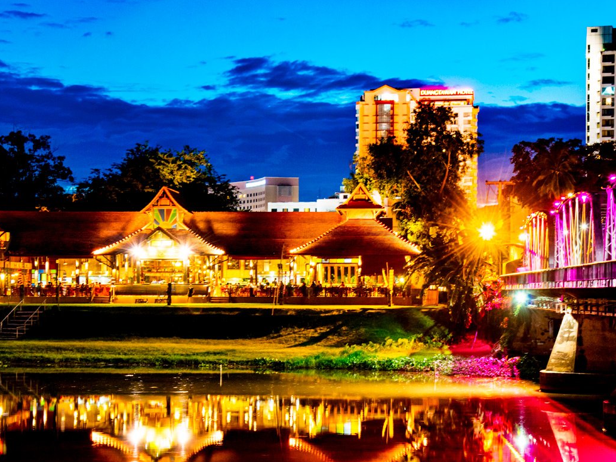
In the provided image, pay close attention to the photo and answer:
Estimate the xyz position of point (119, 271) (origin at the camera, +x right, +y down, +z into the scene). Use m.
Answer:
(-12.31, 2.67, 64.57)

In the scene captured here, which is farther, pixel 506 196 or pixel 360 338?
pixel 506 196

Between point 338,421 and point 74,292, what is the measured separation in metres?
33.8

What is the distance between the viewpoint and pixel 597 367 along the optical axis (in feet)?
119

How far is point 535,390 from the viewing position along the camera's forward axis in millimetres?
37801

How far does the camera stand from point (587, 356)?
3659 centimetres

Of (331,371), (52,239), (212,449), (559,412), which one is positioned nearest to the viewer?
(212,449)

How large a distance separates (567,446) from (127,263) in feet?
144

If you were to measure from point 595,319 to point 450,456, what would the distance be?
1421cm

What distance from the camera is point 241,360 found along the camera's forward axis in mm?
45041

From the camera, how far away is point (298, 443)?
84.0 feet

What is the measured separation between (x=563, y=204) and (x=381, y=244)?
21604 mm

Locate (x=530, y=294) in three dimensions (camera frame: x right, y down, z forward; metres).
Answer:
(10.84, 3.09, 48.28)

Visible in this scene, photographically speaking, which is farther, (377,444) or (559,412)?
(559,412)

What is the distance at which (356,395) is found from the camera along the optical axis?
35.1 metres

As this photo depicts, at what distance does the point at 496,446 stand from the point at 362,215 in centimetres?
4382

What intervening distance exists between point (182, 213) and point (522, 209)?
2529 centimetres

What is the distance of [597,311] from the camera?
116 ft

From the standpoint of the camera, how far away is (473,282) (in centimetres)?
5421

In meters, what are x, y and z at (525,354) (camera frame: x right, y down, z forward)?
(10.29, 5.83, 46.94)

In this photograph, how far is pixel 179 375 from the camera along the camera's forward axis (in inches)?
1626

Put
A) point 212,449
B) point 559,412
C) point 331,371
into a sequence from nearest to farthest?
point 212,449, point 559,412, point 331,371

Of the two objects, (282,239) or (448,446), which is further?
(282,239)
